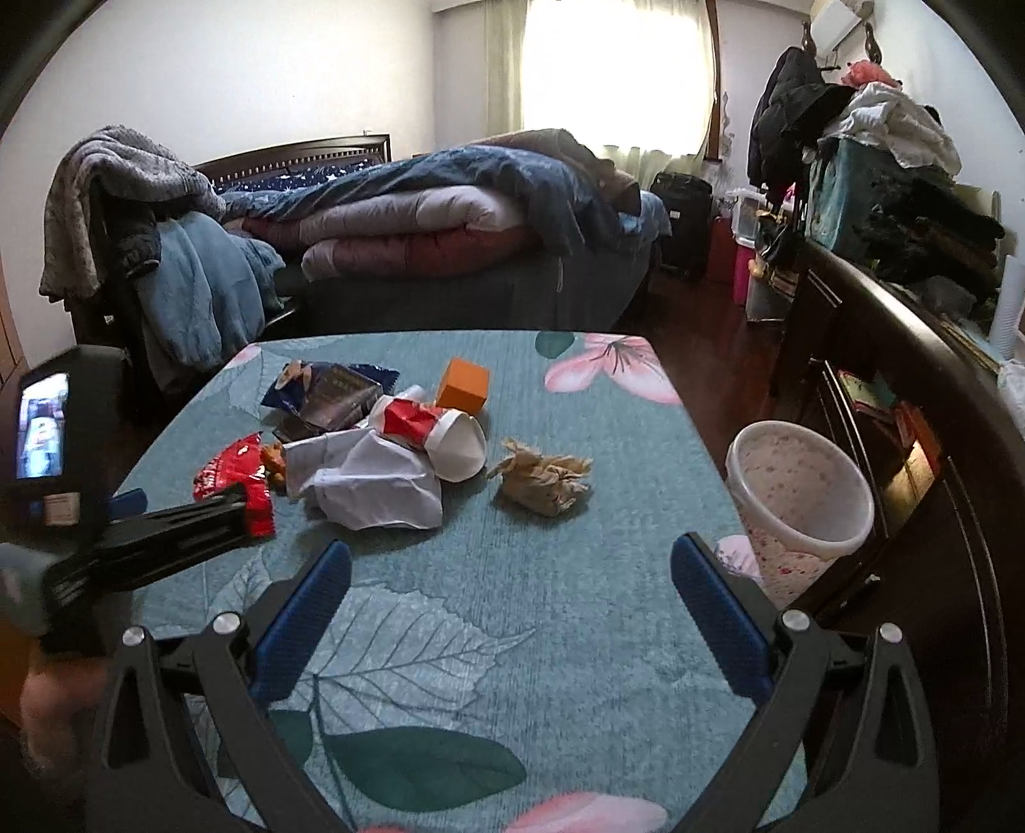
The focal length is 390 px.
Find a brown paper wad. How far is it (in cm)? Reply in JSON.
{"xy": [541, 480], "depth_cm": 24.1}
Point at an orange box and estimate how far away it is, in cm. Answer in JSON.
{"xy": [462, 383], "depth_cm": 30.6}
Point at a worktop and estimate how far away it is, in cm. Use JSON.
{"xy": [513, 577], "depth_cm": 21.4}
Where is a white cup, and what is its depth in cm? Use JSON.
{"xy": [458, 441], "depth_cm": 25.5}
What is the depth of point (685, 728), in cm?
13.5
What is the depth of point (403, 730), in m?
0.14
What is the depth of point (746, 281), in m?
1.99
